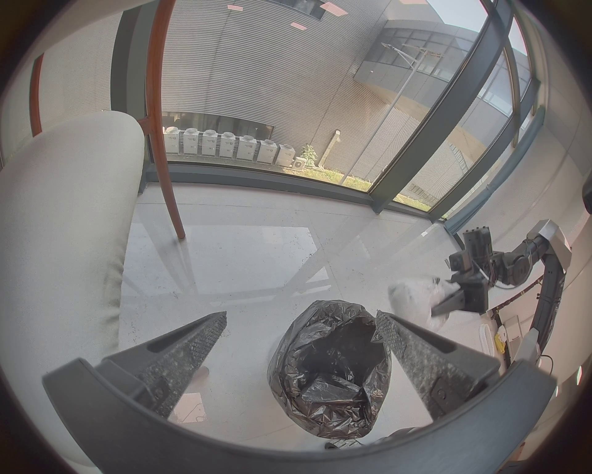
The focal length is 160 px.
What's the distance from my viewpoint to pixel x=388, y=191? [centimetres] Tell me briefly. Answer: The distance between the lens and pixel x=388, y=191 is 103.4cm.
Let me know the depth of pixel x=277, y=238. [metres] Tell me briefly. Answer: The camera sees pixel x=277, y=238 at a depth of 0.650m.
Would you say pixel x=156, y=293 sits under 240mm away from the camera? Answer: no
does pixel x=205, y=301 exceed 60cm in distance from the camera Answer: no
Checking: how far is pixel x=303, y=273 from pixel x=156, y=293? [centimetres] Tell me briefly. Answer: The estimated distance from pixel x=156, y=293 to pixel x=303, y=273 is 49.4cm.
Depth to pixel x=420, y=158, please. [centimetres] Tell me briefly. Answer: The distance between the lens and pixel x=420, y=158 is 79.8cm.
